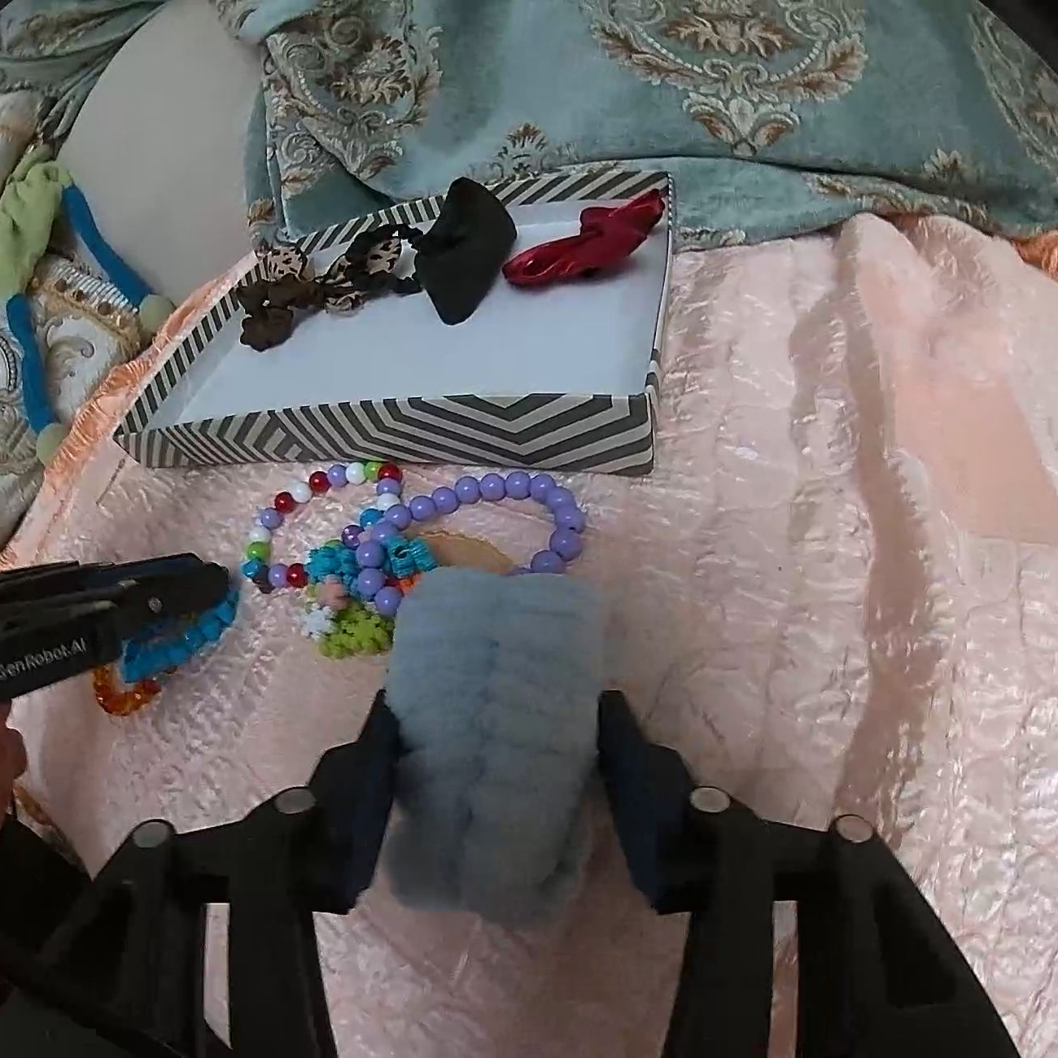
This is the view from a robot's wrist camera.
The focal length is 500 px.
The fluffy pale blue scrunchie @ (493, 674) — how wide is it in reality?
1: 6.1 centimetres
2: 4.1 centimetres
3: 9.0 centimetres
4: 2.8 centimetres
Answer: 2: 4.1 centimetres
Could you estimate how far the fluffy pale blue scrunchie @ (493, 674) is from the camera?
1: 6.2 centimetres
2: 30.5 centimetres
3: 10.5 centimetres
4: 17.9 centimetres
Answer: 3: 10.5 centimetres
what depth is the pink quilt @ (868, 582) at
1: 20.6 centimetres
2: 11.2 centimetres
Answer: 2: 11.2 centimetres
